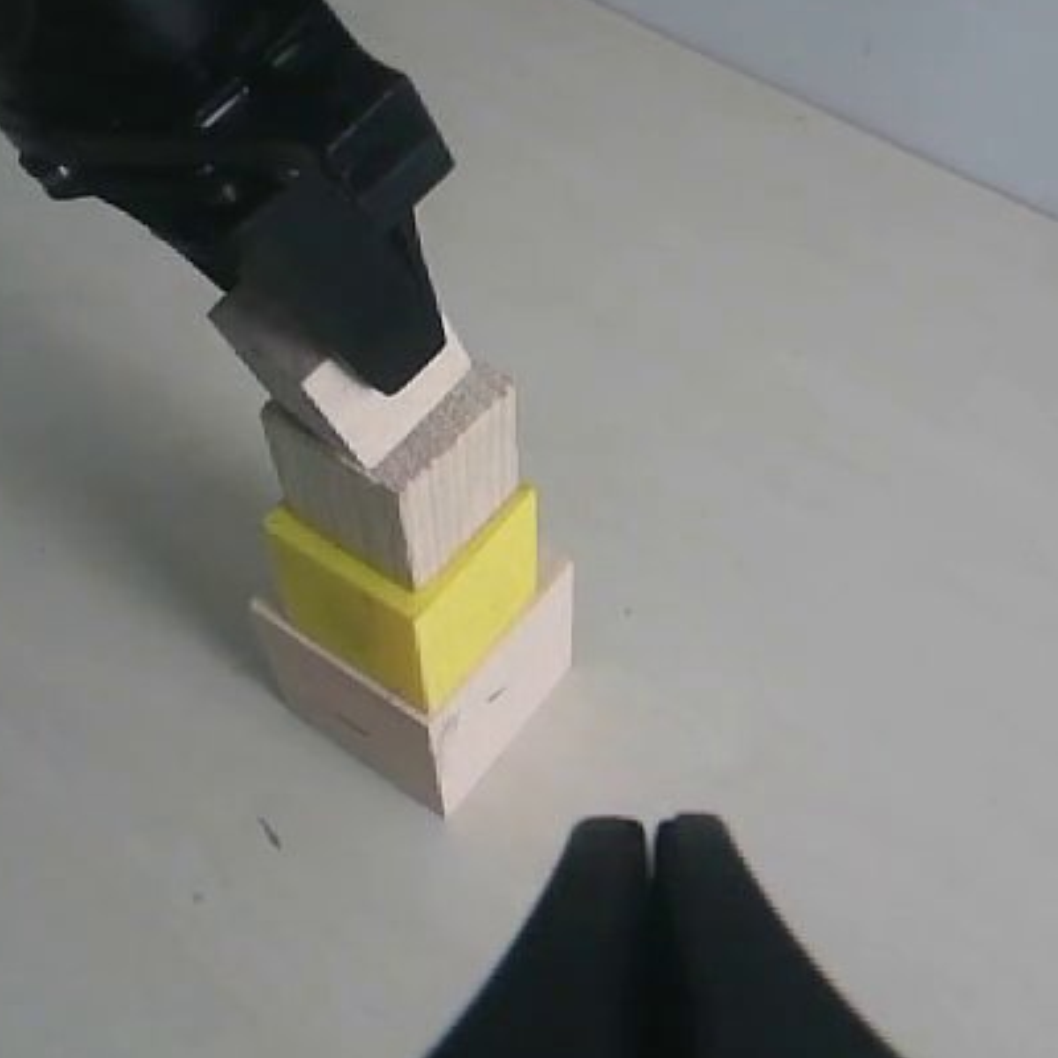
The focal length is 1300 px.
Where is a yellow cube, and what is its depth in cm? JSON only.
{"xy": [416, 641], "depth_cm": 38.5}
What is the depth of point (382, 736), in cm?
46.3
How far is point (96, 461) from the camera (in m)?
0.57
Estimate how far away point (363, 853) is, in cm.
48.2
